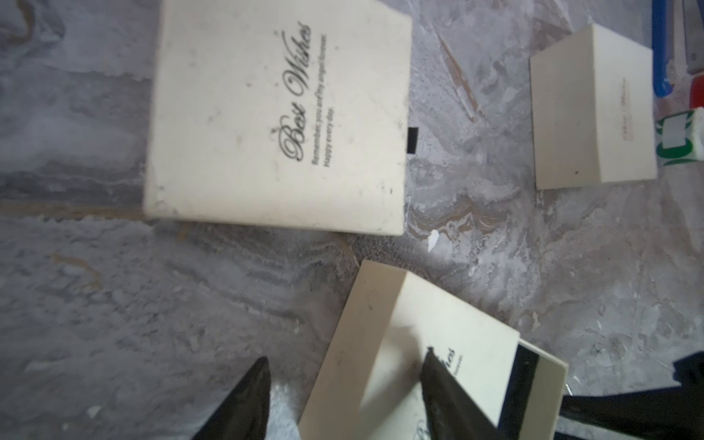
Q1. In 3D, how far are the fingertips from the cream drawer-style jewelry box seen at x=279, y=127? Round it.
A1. 8 centimeters

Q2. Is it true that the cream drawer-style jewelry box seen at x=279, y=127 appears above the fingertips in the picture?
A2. yes

